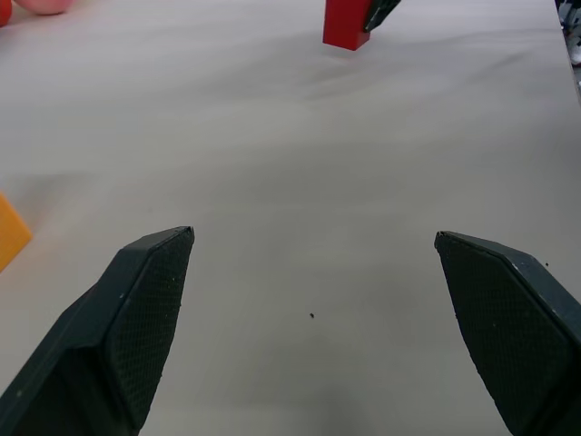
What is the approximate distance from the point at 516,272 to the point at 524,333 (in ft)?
0.04

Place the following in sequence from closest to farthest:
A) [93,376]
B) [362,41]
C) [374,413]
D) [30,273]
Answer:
[93,376]
[374,413]
[30,273]
[362,41]

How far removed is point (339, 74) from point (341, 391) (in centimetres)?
26.4

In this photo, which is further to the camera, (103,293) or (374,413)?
(374,413)

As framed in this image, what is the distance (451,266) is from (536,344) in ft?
0.10

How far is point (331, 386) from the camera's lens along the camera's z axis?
0.359 ft

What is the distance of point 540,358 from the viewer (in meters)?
0.06

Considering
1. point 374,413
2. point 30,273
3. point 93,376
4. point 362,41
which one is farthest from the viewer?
point 362,41

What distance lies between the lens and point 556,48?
332 mm

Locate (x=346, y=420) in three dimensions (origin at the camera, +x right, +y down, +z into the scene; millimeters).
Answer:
(16, 57, 100)

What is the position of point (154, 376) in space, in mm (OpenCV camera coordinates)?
(-28, 32, 73)

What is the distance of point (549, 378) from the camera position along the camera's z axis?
61 millimetres

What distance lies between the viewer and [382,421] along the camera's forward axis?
0.312 ft

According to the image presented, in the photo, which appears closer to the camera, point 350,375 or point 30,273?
point 350,375

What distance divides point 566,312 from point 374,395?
5.9 centimetres

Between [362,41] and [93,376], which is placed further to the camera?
[362,41]

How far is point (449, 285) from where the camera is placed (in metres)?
0.09

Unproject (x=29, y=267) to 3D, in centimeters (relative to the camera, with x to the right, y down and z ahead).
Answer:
(-12.4, 2.3, 16.8)

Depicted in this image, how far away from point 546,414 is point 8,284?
199mm

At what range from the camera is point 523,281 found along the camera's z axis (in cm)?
6.8

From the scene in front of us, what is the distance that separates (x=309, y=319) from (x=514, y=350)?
2.81 inches

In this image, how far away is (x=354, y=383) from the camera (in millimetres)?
108

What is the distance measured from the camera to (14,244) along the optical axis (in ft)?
0.57
